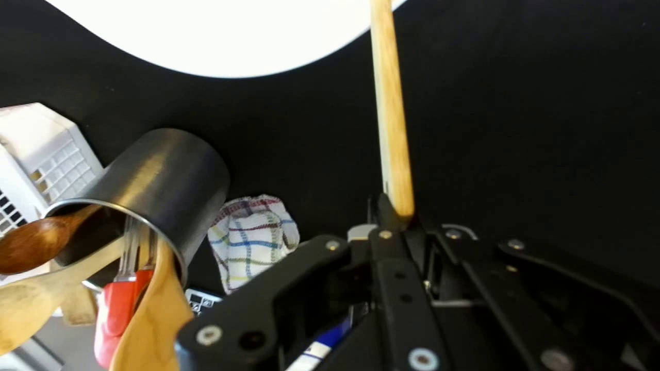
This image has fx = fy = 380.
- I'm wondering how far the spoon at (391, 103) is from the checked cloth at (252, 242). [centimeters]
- Around 40.8 cm.
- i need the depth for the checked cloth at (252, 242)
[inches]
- Approximately 20.9 in.
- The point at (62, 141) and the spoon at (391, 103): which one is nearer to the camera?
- It's the spoon at (391, 103).
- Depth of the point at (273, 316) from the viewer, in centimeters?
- Its depth is about 9.2 cm.
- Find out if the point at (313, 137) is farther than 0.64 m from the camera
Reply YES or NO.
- NO.
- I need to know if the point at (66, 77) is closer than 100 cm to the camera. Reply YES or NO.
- YES.
